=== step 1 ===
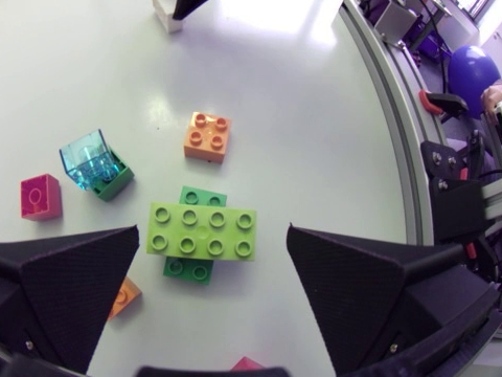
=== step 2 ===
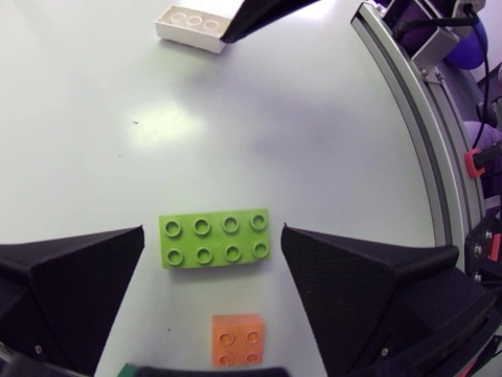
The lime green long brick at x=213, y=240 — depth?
5.1 inches.

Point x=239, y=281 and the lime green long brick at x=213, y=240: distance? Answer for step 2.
1.6 inches.

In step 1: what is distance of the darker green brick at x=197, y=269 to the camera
5.8 inches.

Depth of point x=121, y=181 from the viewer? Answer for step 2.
5.7 inches.

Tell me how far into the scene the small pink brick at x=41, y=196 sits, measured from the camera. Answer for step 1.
5.0 inches.

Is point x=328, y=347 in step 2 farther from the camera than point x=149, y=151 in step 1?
No.

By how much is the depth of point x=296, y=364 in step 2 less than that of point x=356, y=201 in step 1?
2.6 inches.

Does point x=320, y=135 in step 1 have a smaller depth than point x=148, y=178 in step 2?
No.

